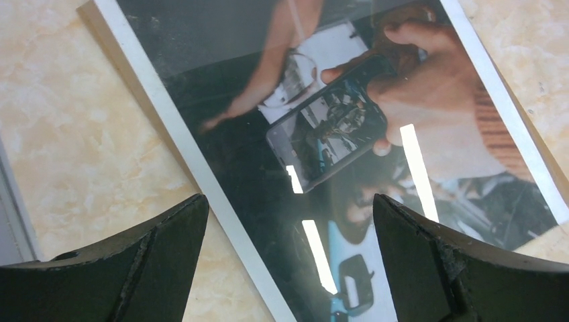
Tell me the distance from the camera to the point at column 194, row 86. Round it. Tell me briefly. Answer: Around 26 cm.
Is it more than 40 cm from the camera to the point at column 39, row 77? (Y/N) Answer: N.
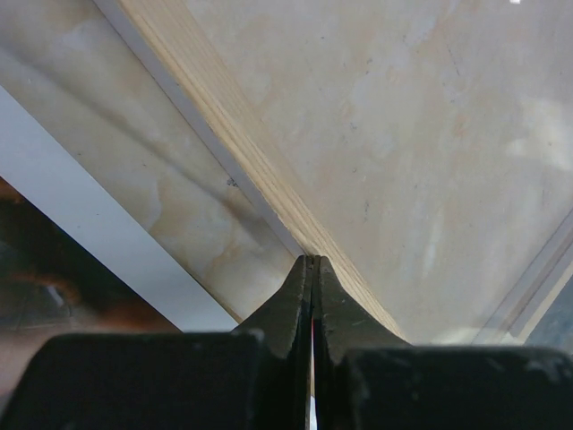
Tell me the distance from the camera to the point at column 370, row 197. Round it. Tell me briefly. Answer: Around 18 cm.
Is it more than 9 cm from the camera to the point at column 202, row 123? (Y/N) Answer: Y.
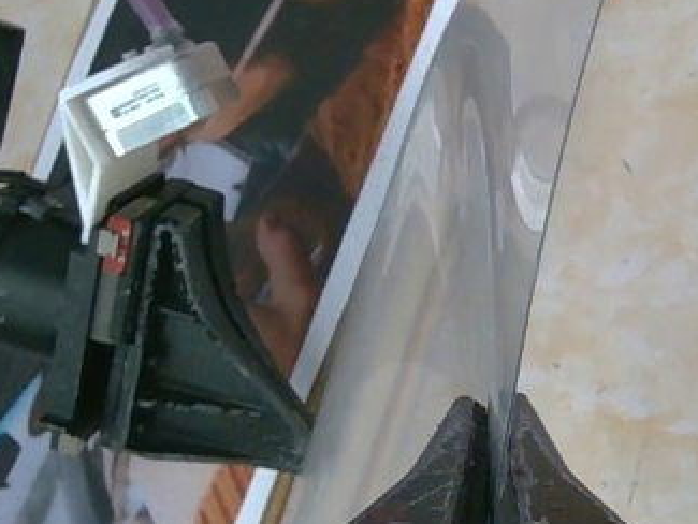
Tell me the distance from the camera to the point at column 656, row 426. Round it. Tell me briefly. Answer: Around 33 cm.
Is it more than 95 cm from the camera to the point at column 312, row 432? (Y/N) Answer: N.
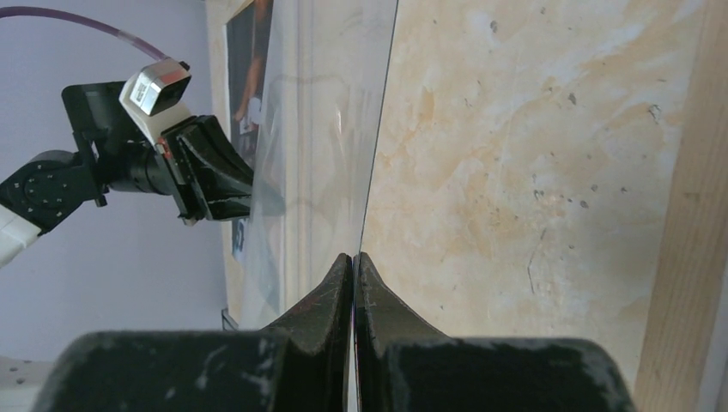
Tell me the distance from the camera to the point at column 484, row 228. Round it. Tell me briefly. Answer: Around 19 cm.
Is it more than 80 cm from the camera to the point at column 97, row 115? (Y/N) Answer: N.
